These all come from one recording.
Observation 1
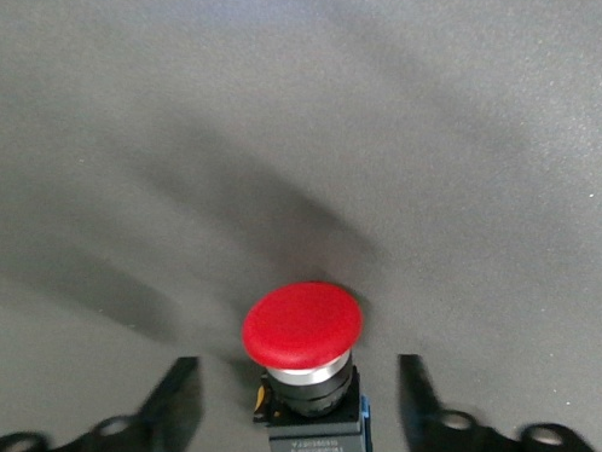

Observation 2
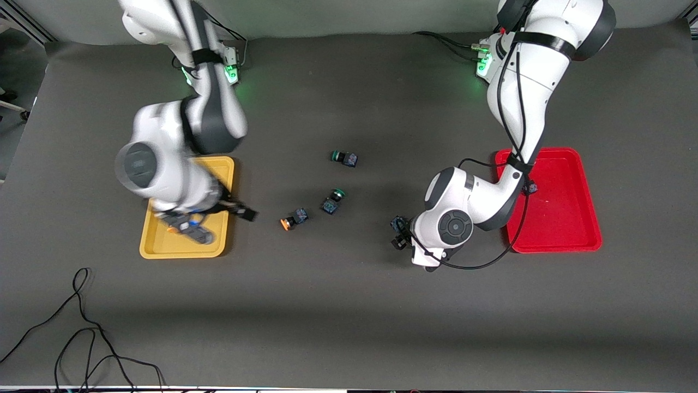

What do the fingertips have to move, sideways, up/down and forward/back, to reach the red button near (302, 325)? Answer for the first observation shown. 0.2 centimeters to the right, then 3.0 centimeters up, then 1.4 centimeters back.
